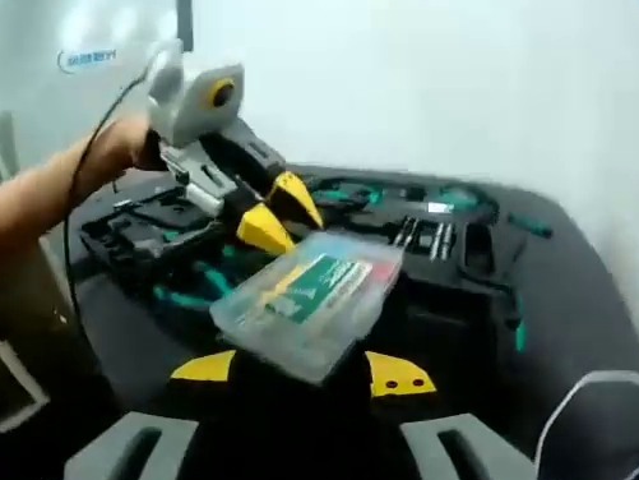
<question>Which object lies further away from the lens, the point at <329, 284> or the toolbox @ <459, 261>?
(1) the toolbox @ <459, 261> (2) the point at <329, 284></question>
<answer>(1)</answer>
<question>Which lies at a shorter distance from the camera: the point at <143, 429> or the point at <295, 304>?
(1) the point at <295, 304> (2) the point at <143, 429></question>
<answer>(2)</answer>
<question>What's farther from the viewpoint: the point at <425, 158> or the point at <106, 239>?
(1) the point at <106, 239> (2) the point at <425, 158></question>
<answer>(2)</answer>
